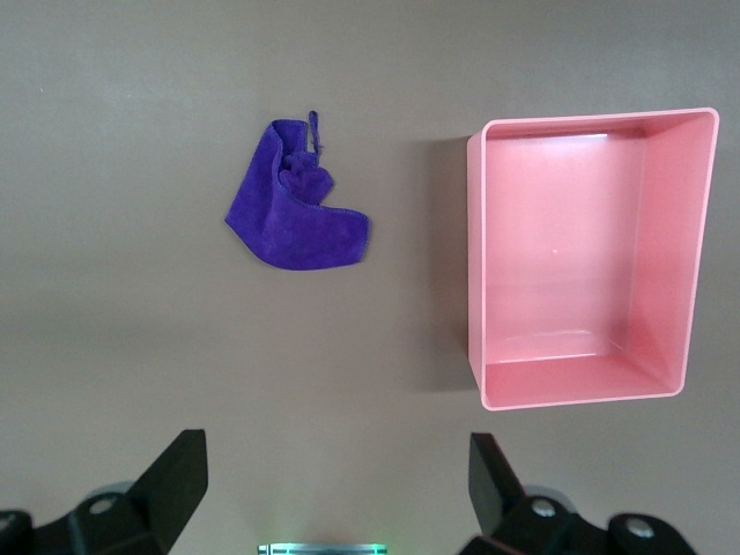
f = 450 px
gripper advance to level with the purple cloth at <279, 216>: 37.4 centimeters
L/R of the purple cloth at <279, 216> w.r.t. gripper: Left
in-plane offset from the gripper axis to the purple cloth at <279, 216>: Left: 9.5 centimeters / up: 9.0 centimeters
